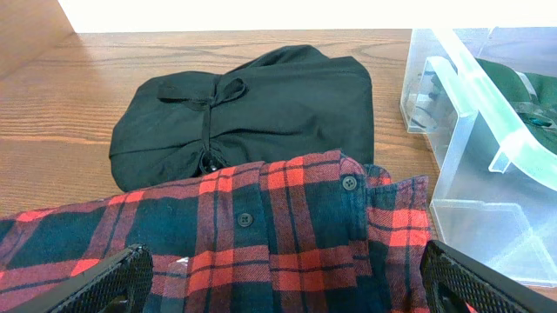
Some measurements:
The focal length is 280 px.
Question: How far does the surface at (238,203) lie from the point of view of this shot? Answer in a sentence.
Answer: The photo places the surface at (238,203) at a depth of 19.7 cm.

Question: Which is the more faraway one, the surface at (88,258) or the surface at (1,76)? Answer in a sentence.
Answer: Comparing the surface at (88,258) with the surface at (1,76), the object at greater depth is the surface at (1,76).

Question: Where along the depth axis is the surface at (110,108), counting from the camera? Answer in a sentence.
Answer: Measured from the camera, the surface at (110,108) is 39.9 cm away.

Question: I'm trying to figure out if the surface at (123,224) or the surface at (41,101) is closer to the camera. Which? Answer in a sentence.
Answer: In the comparison between the surface at (123,224) and the surface at (41,101), the closer to the camera is the surface at (123,224).

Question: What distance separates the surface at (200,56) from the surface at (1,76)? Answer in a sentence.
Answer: The distance from the surface at (200,56) to the surface at (1,76) is 33.9 cm.

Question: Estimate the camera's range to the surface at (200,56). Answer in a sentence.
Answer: Relative to the camera, the surface at (200,56) sits at a depth of 49.6 cm.

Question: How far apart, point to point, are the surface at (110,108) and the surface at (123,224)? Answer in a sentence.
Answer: The estimated distance from the surface at (123,224) to the surface at (110,108) is 25.4 cm.

